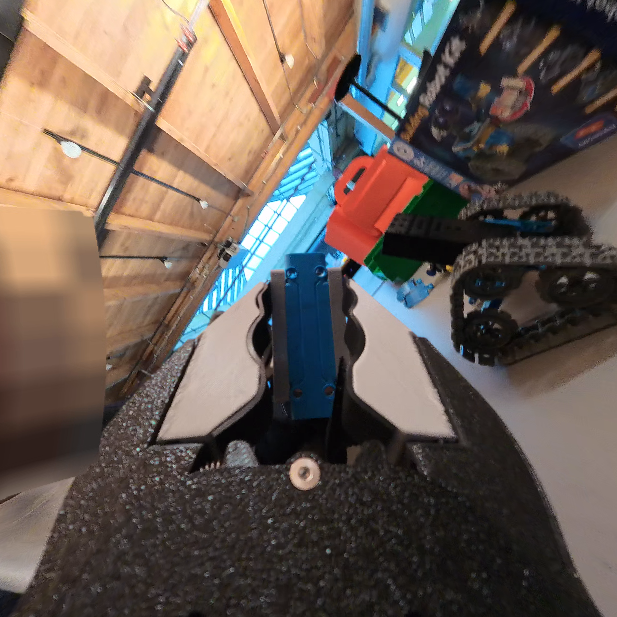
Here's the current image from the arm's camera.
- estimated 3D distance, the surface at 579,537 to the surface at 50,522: 47.7 cm
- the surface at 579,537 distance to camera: 11.1 cm
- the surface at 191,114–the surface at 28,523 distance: 410.0 cm
